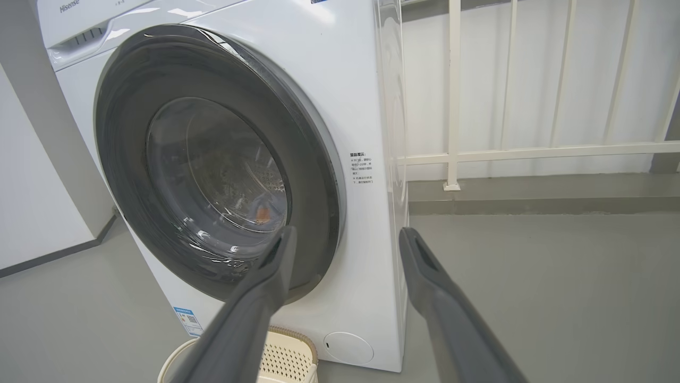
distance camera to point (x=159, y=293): 0.889 m.
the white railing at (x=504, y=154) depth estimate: 0.994 m.
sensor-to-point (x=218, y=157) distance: 0.504 m.
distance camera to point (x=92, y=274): 1.078 m.
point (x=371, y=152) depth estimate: 0.342 m.
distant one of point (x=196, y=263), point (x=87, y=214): Point (x=87, y=214).
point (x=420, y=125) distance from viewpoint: 1.066 m.
